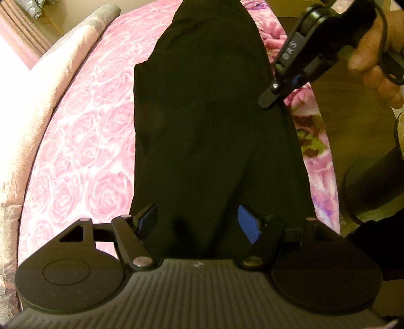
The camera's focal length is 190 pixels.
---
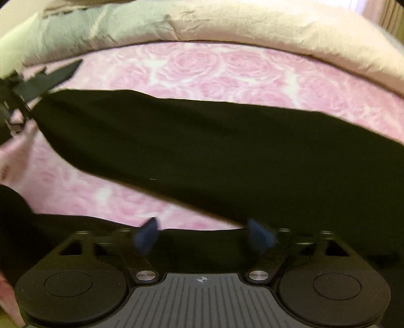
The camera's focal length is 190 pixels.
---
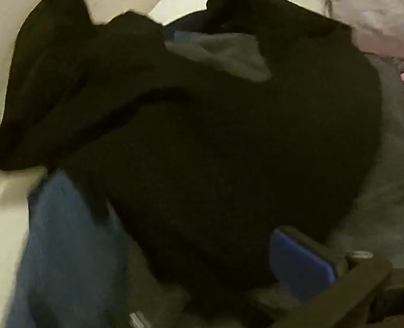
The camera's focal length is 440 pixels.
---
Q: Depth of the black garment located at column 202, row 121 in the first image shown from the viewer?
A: 24.9 centimeters
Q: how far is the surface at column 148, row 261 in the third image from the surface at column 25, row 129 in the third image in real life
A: 17.6 centimeters
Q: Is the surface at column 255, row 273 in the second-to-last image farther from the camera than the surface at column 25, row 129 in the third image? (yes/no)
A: no
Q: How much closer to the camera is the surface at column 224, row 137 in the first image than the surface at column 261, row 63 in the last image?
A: 14.4 centimeters
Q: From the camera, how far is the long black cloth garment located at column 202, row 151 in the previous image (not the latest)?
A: 23.9 centimeters
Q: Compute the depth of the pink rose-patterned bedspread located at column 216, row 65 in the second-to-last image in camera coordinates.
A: 36.1 centimeters
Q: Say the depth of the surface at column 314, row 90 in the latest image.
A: 35.9 centimeters
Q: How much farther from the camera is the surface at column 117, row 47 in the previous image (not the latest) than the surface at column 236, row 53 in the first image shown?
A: 16.0 centimeters
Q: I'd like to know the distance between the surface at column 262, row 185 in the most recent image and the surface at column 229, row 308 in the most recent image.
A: 8.9 centimeters
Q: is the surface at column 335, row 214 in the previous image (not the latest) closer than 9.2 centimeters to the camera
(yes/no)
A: no
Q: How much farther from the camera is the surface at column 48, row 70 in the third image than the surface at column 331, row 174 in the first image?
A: 22.5 centimeters
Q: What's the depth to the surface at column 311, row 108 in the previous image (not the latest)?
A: 29.2 centimeters
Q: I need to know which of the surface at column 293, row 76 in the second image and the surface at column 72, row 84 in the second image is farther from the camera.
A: the surface at column 72, row 84 in the second image
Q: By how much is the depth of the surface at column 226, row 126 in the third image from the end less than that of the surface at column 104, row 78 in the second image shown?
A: 13.7 centimeters
